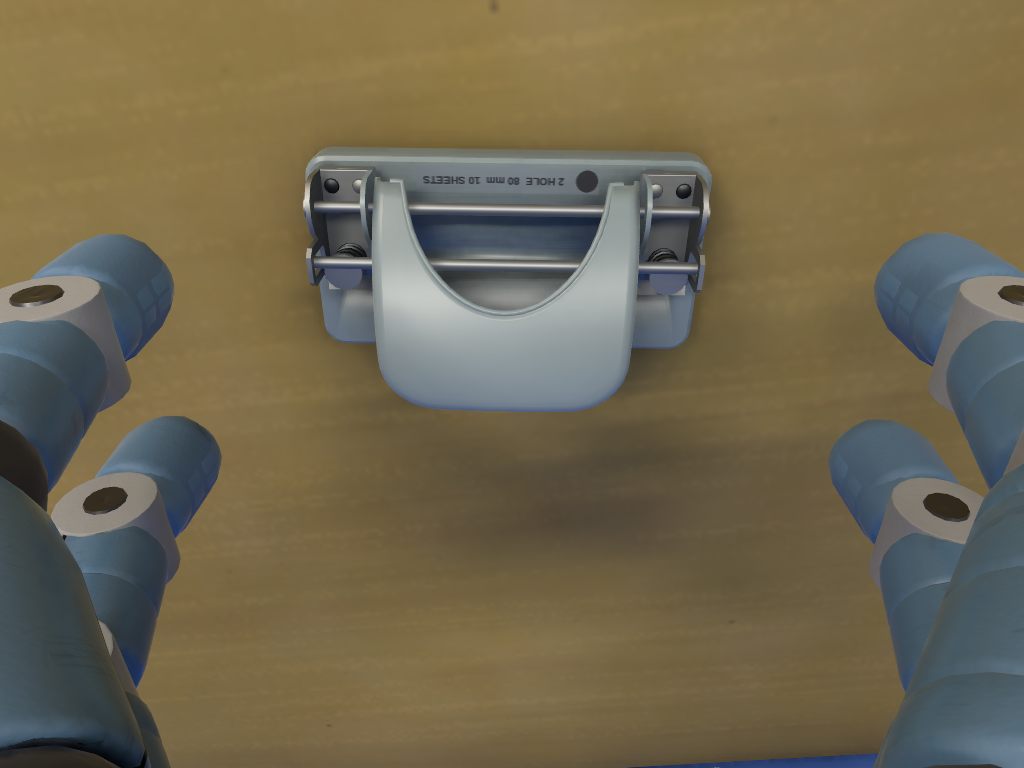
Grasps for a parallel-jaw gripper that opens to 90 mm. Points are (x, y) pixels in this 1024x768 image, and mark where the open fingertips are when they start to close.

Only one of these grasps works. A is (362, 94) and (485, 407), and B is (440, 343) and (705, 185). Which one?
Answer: A

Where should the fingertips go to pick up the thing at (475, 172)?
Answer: [[348, 312], [655, 349]]

